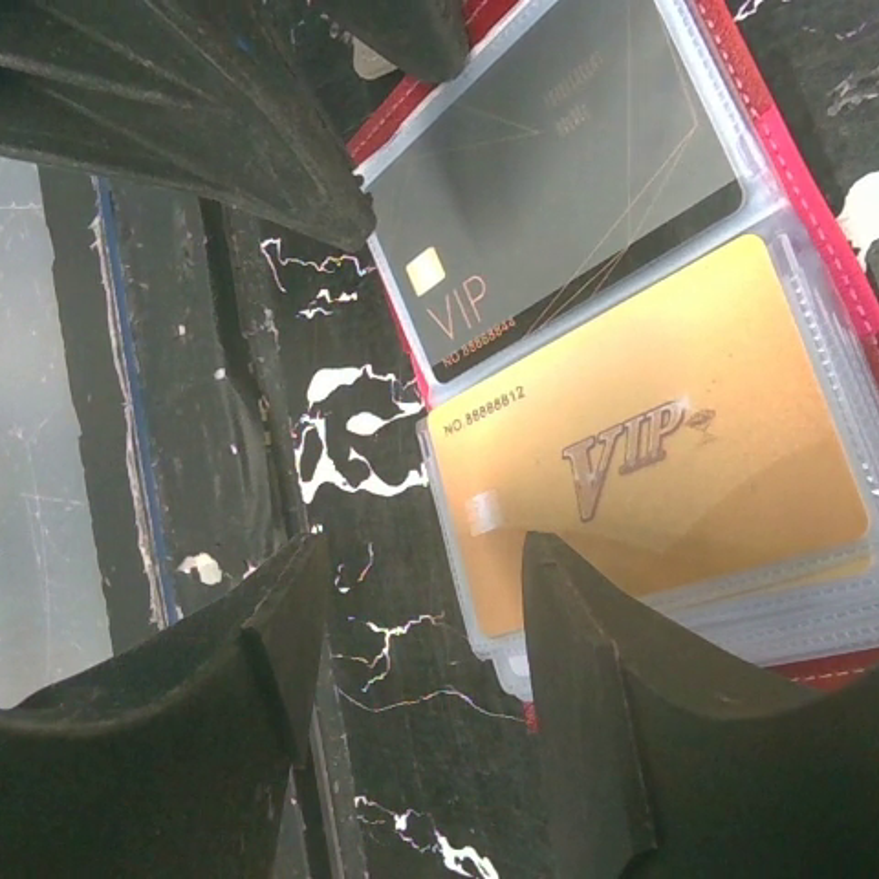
If the robot moves its gripper to the left, does the gripper head away from the gold card at 645,444? True or false?

True.

left or right: which way must the grey VIP card at 564,174 be moved to line up with the gripper?

Left.

To reach the grey VIP card at 564,174 in this image, which way should the gold card at 645,444 go vertically?

Up.

